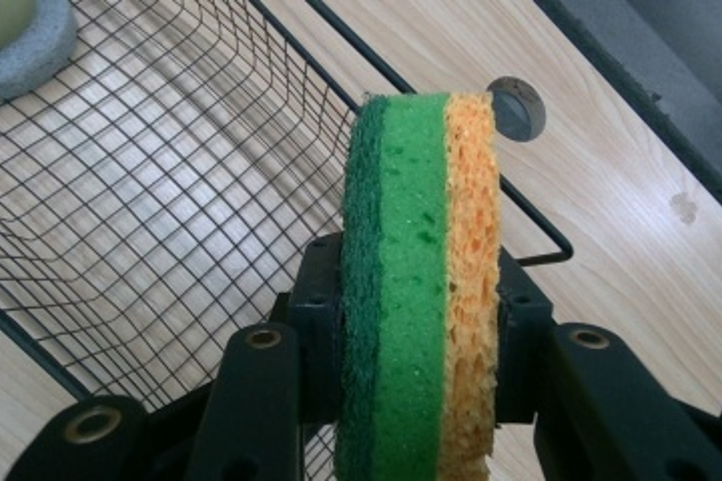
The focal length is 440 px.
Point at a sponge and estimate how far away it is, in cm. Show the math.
Location: (420, 251)
Endpoints: (343, 284), (493, 289)
Apparent span = sqrt((493 - 343)^2 + (289 - 284)^2) = 150 px
True span: about 2.6 cm
Distance = focal length * true span / apparent span = 440 * 2.6 / 150 = 7.6 cm
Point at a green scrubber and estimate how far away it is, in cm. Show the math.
Location: (396, 195)
Endpoints: (343, 285), (446, 287)
Apparent span = sqrt((446 - 343)^2 + (287 - 285)^2) = 103 px
True span: about 1.8 cm
Distance = focal length * true span / apparent span = 440 * 1.8 / 103 = 7.7 cm
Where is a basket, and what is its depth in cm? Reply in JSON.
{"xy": [141, 185], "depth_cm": 22.6}
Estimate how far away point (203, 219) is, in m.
0.23
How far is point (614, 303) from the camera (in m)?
0.29
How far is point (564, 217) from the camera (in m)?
0.30
